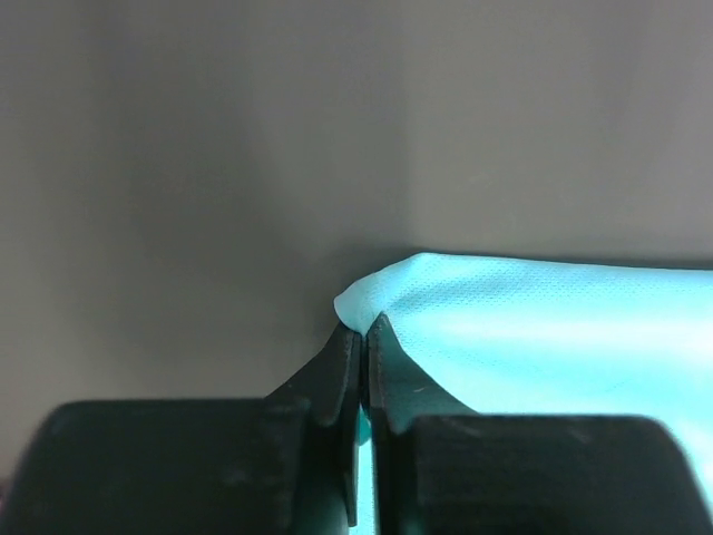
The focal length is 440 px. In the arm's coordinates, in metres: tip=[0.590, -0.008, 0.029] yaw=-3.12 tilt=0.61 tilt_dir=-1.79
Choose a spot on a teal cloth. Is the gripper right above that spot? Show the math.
Teal cloth: pixel (534, 323)
Spot straight below the gripper: (364, 322)
Gap right in the picture ≈ 0.056 m
Gap up in the picture ≈ 0.000 m
Picture right, in the arm's axes = (cos(yaw), sin(yaw)) = (cos(-3.12), sin(-3.12)) = (-1.000, -0.022)
Picture up, in the arm's axes = (-sin(yaw), cos(yaw)) = (0.022, -1.000)
Move = gap right · picture right + gap up · picture up = 0.056 · (-1.000, -0.022) + 0.000 · (0.022, -1.000) = (-0.056, -0.001) m
New position = tip + move = (0.590, -0.008) + (-0.056, -0.001) = (0.534, -0.009) m
Distance to move = √((-0.056)² + (-0.001)²) = 0.056 m
Lined up (within 0.02 m)? 0.056 ≥ 0.02, so no
